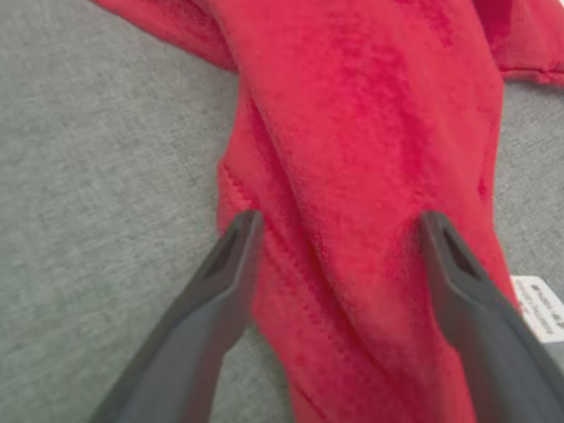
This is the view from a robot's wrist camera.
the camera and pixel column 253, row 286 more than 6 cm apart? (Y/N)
Y

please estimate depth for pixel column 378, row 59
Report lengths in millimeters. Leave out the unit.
103

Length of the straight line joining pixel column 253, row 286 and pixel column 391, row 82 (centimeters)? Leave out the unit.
6.1

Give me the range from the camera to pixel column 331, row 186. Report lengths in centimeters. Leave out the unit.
10.0

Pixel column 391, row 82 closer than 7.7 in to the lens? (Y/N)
Y

